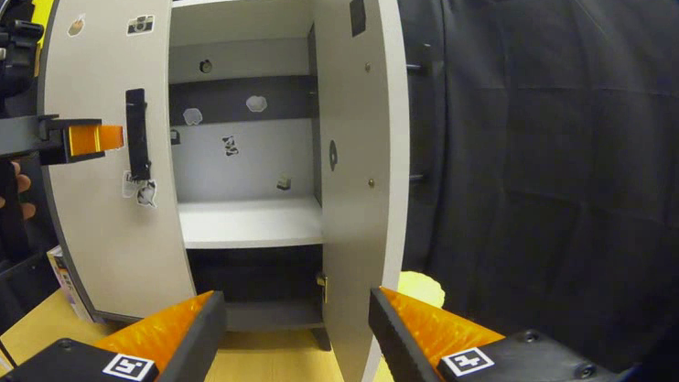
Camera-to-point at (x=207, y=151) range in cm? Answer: 63.7 cm
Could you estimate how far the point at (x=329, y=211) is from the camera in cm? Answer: 40.3 cm
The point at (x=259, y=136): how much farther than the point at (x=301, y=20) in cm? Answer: 16.6 cm
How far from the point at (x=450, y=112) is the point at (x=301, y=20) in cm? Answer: 74.9 cm
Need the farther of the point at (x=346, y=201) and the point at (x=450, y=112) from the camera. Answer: The point at (x=450, y=112)
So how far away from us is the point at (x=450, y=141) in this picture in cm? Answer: 106.5 cm
